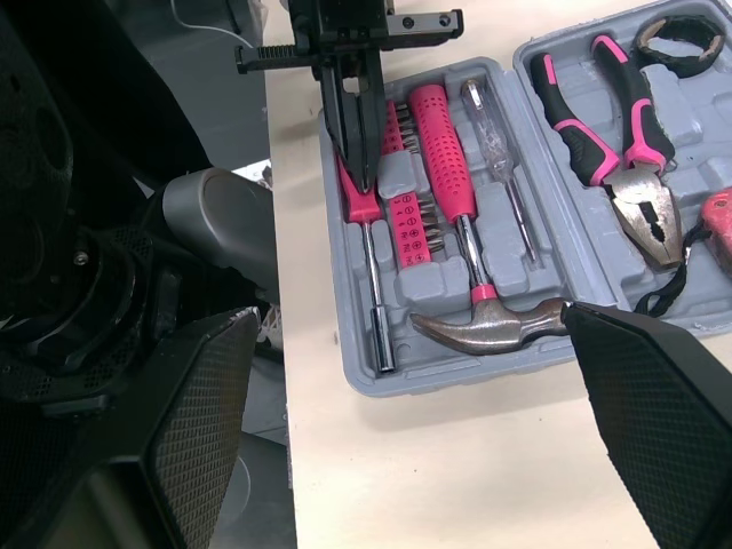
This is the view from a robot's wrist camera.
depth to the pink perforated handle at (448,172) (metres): 0.25
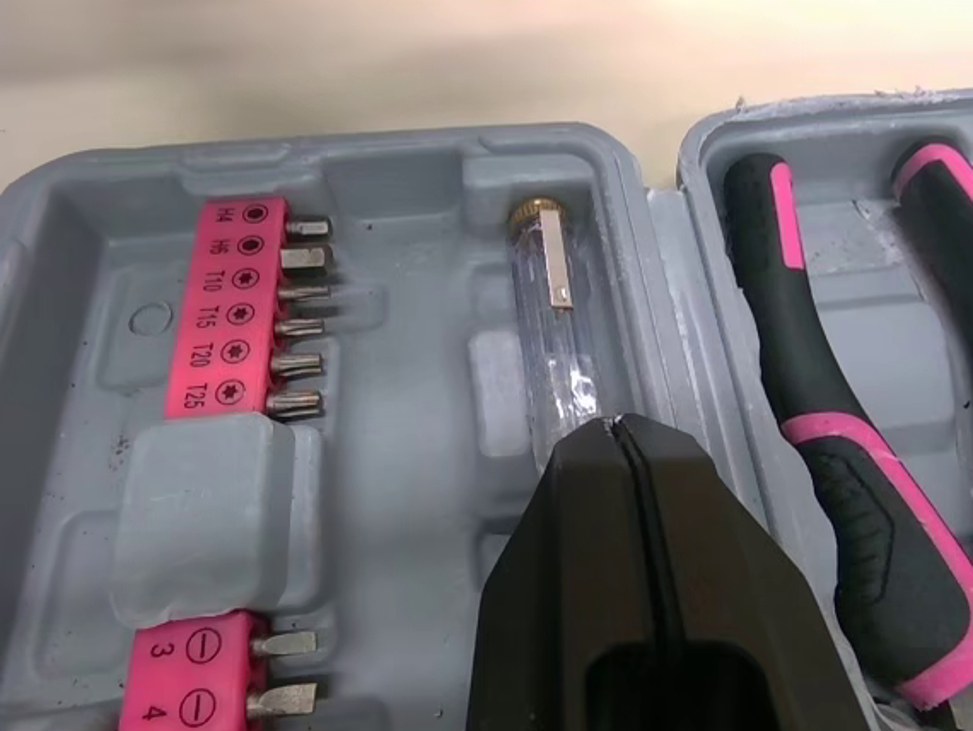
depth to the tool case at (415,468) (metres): 0.11
